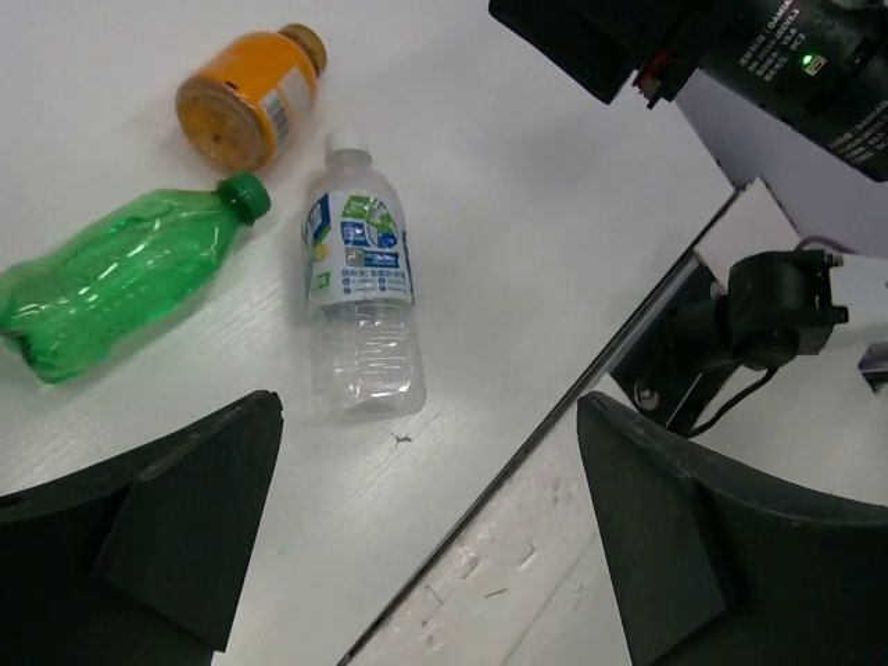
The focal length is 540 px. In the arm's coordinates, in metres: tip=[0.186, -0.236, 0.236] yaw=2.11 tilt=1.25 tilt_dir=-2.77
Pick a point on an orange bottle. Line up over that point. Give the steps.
Orange bottle: at (242, 104)
Where the gripper would land: (275, 467)
Offset right in the picture ≈ -0.053 m
Offset up in the picture ≈ 0.194 m
Picture right, in the arm's axes = (cos(yaw), sin(yaw)) = (cos(2.11), sin(2.11)) = (-0.513, 0.858)
Picture up, in the arm's axes = (-sin(yaw), cos(yaw)) = (-0.858, -0.513)
Move = offset right · picture right + offset up · picture up = -0.053 · (-0.513, 0.858) + 0.194 · (-0.858, -0.513) = (-0.139, -0.145) m
Target = tip + move = (0.186, -0.236) + (-0.139, -0.145) = (0.047, -0.381) m
Distance to move = √((-0.139)² + (-0.145)²) = 0.201 m
Lined up before the move (within 0.02 m)? 0.201 ≥ 0.02, so no
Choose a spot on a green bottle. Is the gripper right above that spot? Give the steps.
Green bottle: at (70, 301)
Where the gripper would land: (275, 467)
Offset right in the picture ≈ -0.116 m
Offset up in the picture ≈ 0.071 m
Picture right, in the arm's axes = (cos(yaw), sin(yaw)) = (cos(2.11), sin(2.11)) = (-0.513, 0.858)
Picture up, in the arm's axes = (-sin(yaw), cos(yaw)) = (-0.858, -0.513)
Move = offset right · picture right + offset up · picture up = -0.116 · (-0.513, 0.858) + 0.071 · (-0.858, -0.513) = (-0.001, -0.136) m
Target = tip + move = (0.186, -0.236) + (-0.001, -0.136) = (0.185, -0.372) m
Distance to move = √((-0.001)² + (-0.136)²) = 0.136 m
Lined up (within 0.02 m)? 0.136 ≥ 0.02, so no
